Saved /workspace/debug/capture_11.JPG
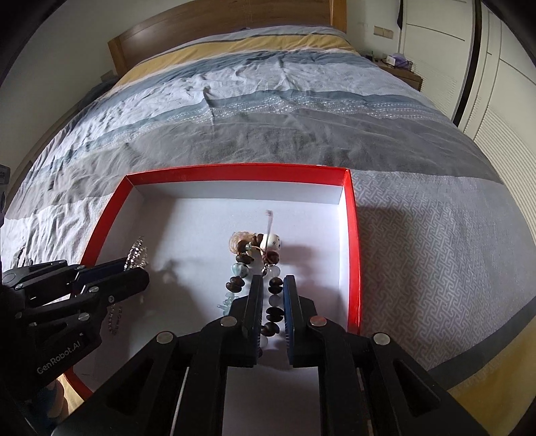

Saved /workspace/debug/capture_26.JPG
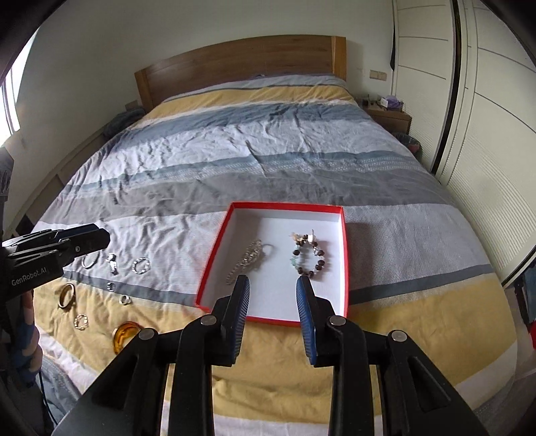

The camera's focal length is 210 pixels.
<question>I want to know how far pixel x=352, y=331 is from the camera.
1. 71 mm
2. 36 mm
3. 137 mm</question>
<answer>1</answer>
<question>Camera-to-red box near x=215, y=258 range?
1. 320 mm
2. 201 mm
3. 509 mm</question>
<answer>1</answer>
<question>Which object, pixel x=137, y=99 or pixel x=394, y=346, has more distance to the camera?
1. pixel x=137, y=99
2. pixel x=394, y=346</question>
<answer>1</answer>
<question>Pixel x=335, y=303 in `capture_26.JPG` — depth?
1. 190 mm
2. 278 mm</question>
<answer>2</answer>
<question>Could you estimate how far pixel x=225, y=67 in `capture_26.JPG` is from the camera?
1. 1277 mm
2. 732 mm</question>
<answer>1</answer>
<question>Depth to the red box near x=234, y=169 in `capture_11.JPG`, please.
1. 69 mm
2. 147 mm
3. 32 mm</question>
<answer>2</answer>
